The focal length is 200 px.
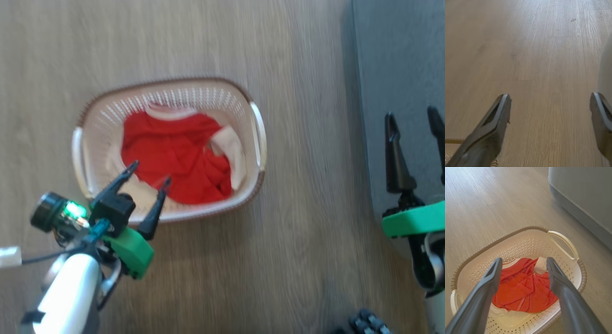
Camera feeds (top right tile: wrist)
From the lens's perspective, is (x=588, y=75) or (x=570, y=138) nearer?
(x=570, y=138)

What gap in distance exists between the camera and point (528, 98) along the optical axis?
662 millimetres

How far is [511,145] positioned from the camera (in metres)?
0.55

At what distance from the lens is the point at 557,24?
0.97 m

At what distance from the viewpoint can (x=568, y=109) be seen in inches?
24.06

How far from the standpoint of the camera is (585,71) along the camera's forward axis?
718 millimetres

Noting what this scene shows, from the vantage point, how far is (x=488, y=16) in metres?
1.15

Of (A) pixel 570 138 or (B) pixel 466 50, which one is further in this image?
(B) pixel 466 50

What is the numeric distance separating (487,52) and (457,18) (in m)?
0.46

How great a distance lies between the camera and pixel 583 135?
545mm

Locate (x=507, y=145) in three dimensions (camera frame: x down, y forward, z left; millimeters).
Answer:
(167, 557, 56)

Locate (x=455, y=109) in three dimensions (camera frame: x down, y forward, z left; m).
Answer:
(0.082, 0.675, 0.235)

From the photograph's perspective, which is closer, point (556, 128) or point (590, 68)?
point (556, 128)

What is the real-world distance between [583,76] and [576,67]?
5.4 cm

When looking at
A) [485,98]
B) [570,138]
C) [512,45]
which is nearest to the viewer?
[570,138]

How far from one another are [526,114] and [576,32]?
496 mm

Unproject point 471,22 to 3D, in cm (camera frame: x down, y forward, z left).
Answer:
(-34.0, 111.7, 31.6)

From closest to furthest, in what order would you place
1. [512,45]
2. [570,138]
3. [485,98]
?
[570,138] → [485,98] → [512,45]

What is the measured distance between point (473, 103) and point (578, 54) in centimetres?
43.6

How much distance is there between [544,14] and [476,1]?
1.789ft

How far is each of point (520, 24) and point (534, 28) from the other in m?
0.10

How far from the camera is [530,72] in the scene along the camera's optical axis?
750mm

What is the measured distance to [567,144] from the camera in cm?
53.4
